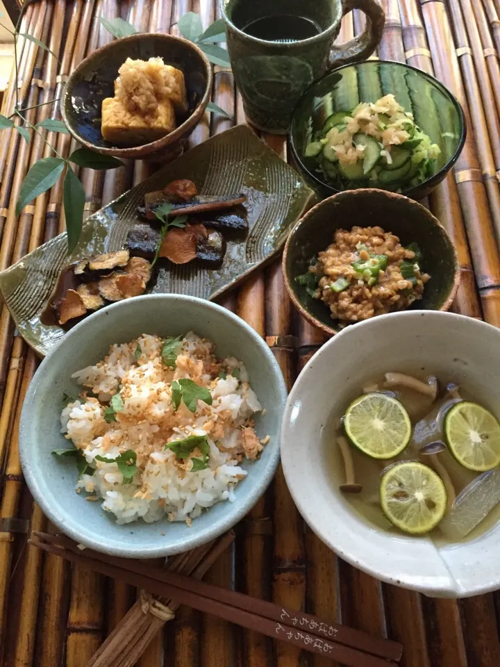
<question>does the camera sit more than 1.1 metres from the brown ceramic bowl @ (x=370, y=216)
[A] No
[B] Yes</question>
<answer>A</answer>
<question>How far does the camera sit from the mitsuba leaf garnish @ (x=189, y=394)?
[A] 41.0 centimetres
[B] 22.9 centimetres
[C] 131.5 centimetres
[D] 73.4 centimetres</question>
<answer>A</answer>
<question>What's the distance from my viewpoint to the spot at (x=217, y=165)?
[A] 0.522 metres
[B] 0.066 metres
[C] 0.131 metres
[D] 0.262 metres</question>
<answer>A</answer>
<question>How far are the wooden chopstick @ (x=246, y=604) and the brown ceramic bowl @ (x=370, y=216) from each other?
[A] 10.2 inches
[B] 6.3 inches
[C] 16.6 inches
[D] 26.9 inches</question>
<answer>A</answer>
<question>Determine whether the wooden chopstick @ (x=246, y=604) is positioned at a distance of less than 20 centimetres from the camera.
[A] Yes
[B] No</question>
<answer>B</answer>
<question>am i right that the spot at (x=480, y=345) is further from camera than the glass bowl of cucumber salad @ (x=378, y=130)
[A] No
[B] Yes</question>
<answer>A</answer>
